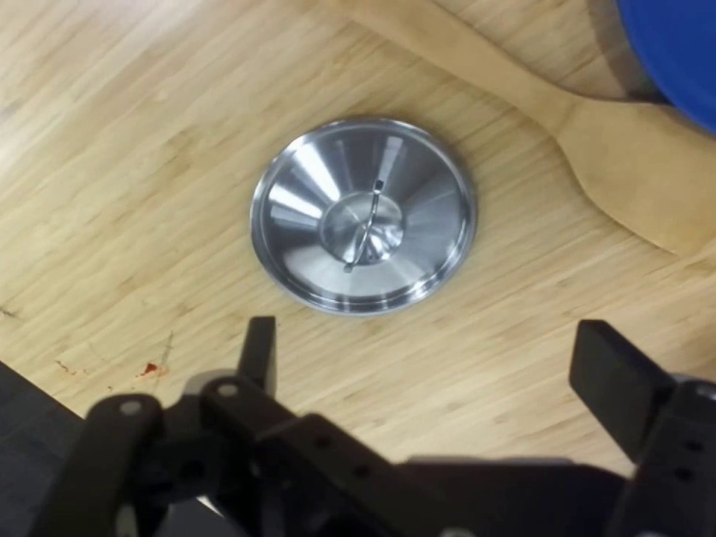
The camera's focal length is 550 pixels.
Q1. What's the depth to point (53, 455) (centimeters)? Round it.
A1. approx. 154 cm

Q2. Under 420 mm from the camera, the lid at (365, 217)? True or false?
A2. true

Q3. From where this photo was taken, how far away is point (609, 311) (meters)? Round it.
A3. approx. 0.34 m

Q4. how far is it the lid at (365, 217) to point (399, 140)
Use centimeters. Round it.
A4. approx. 4 cm

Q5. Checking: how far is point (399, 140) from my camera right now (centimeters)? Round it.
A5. approx. 27 cm

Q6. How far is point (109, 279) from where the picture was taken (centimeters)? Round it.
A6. approx. 31 cm

